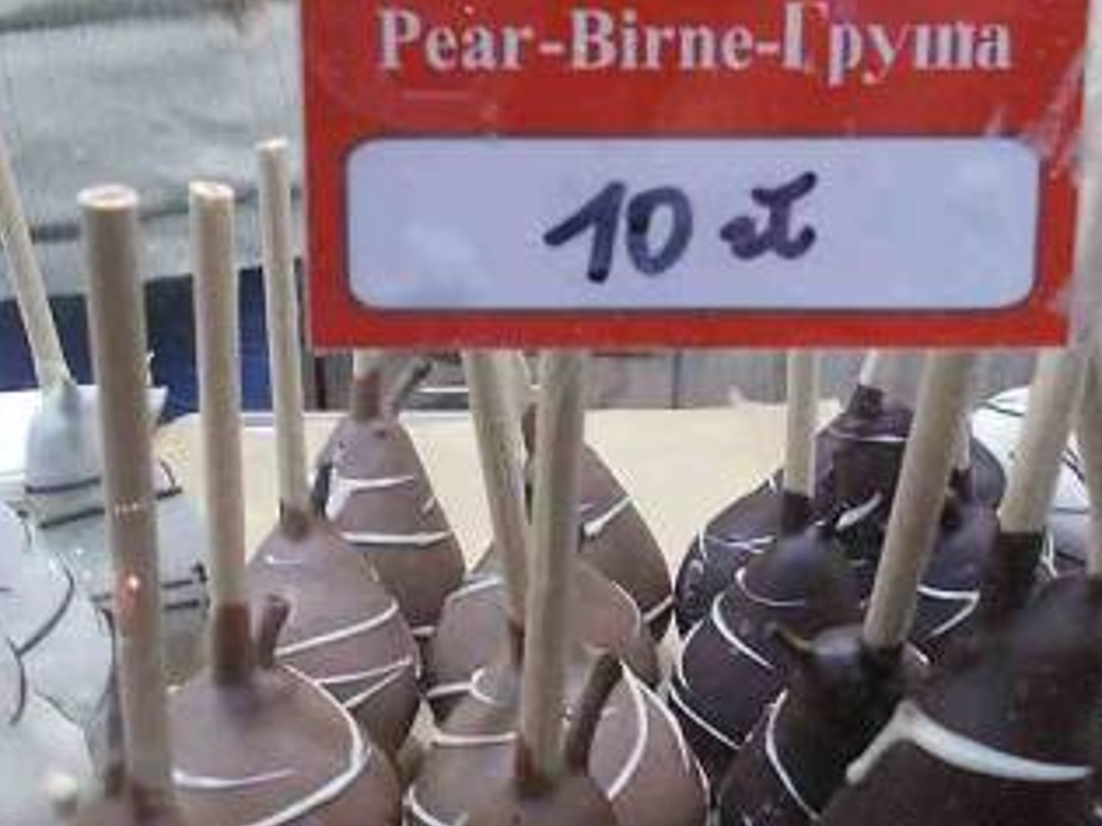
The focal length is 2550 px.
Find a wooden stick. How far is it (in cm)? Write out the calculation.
Location: (131, 474)
Opposite edges: (110, 187), (152, 803)
Apparent size = sqrt((152 - 110)^2 + (803 - 187)^2) = 617 px
Actual size ≈ 9.3 cm
Depth = focal length * actual size / apparent size = 2550 * 9.3 / 617 = 38.4 cm
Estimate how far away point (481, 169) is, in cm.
33.5
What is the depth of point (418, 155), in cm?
33.4
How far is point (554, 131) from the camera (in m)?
0.335
